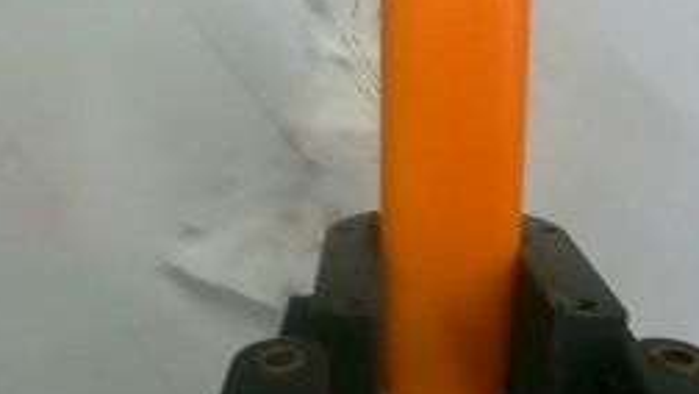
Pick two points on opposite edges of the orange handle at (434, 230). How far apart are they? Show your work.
Physical size ≈ 2.0 cm
Edges: (384, 230), (520, 230)
Size in pixels = 520 − 384 = 136 px
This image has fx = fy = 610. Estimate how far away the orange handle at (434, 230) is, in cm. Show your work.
Distance from the camera = focal length × physical size ÷ size in pixels = 610 × 2.0 ÷ 136 = 9.0 cm
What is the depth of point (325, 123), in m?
0.245
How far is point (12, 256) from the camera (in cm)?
22.5
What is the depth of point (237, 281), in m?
0.227
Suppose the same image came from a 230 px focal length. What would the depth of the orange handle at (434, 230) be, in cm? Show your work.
Distance from the camera = focal length × physical size ÷ size in pixels = 230 × 2.0 ÷ 136 = 3.4 cm
